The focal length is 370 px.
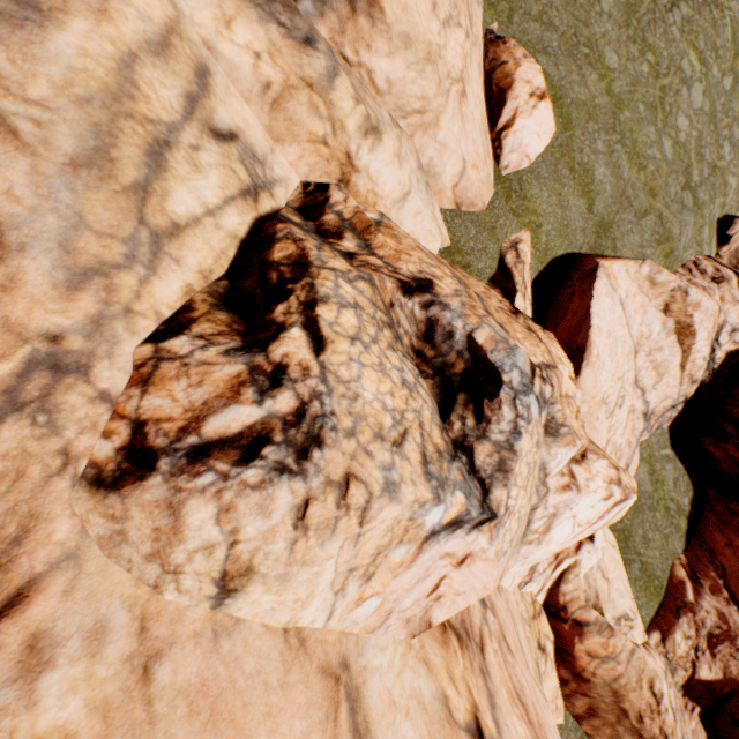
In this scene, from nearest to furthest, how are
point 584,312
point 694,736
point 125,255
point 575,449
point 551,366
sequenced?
1. point 125,255
2. point 575,449
3. point 551,366
4. point 584,312
5. point 694,736

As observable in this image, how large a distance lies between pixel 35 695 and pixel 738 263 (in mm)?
23386

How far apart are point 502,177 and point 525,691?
10622 millimetres

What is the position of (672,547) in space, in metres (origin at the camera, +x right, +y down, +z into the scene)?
(10.63, 6.26, 12.96)

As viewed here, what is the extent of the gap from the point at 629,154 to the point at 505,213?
6695 millimetres

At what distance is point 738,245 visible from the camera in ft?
51.3

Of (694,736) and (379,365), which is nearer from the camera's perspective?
(379,365)

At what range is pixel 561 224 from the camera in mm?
10633

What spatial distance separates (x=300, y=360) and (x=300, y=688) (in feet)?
8.94

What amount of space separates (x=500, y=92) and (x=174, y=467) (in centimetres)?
1194

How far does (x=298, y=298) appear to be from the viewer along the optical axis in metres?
3.96

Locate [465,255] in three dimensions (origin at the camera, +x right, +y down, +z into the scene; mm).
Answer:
(2316, -2732, 8875)

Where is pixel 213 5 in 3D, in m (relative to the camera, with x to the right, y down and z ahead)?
(-1.99, -4.64, 4.71)

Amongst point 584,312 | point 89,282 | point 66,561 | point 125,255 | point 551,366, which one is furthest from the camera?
point 584,312

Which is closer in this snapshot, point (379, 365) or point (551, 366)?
point (379, 365)

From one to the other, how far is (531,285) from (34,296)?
33.1ft

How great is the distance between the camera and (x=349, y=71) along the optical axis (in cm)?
582

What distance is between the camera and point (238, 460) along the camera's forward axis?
3037 mm

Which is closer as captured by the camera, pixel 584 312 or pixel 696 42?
pixel 584 312

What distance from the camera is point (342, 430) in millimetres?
3311

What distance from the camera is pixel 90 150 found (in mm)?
3359

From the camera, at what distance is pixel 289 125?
5395 mm

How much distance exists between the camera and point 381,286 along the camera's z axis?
4.60m
